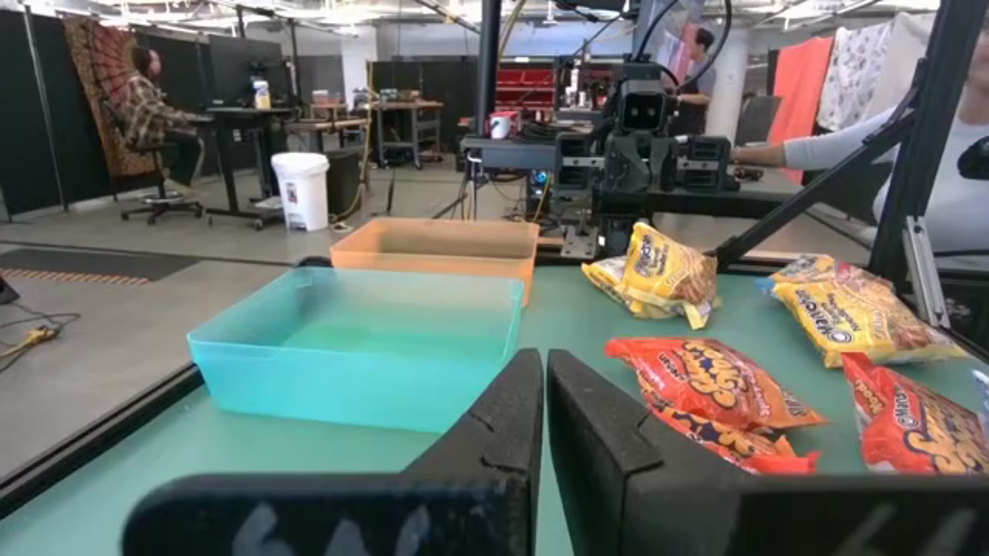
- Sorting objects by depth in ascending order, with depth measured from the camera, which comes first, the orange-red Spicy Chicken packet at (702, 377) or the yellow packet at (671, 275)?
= the orange-red Spicy Chicken packet
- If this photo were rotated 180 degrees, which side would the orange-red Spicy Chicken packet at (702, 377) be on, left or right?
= left
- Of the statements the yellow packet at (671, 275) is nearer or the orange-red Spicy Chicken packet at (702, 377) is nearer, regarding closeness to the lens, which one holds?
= the orange-red Spicy Chicken packet is nearer
